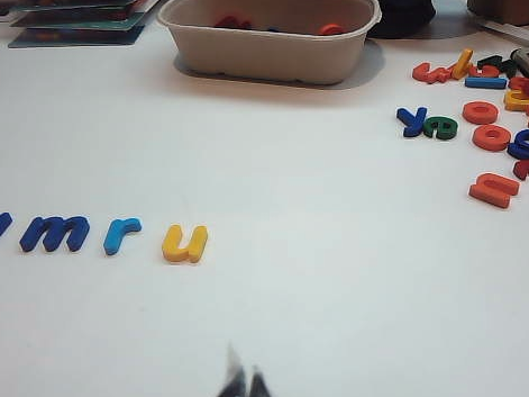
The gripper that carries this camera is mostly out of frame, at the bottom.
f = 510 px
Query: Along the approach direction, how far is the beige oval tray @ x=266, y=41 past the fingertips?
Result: Around 13.4 in.
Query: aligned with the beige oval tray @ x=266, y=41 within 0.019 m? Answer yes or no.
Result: No.
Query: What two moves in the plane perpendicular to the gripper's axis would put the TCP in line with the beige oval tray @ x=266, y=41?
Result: Left: 0.8 in / down: 1.3 in.
